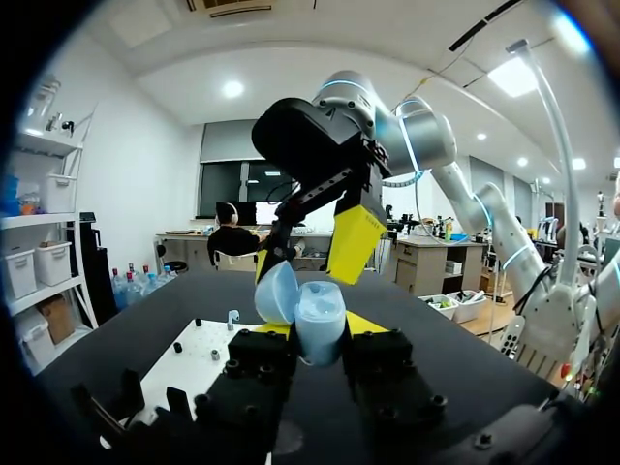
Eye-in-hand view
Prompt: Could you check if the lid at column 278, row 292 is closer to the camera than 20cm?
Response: Yes.

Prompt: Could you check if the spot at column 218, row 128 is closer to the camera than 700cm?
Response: Yes.

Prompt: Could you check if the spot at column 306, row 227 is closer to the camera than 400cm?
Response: Yes.

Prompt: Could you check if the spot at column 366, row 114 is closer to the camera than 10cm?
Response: No.

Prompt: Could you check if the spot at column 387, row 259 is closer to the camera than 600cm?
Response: Yes.

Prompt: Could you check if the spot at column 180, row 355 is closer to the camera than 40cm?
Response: Yes.

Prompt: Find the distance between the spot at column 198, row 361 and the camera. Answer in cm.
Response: 19.0

